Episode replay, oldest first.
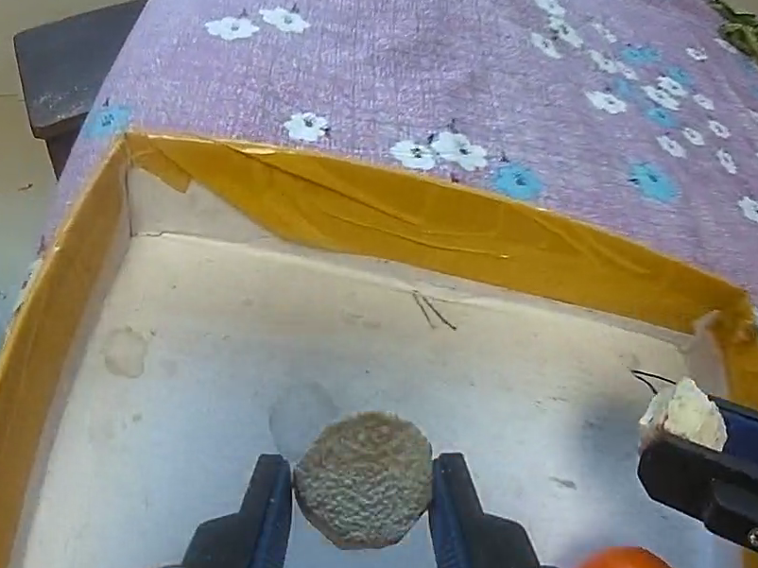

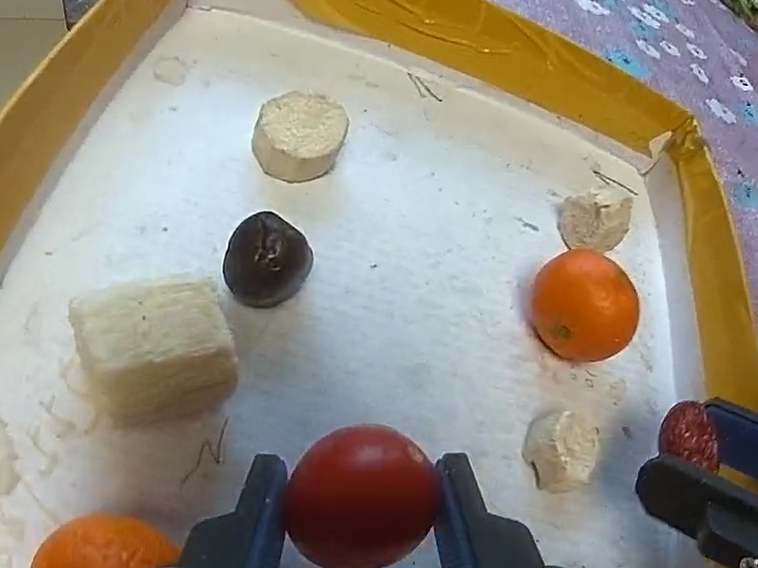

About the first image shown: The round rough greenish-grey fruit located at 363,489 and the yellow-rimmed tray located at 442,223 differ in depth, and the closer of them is the round rough greenish-grey fruit.
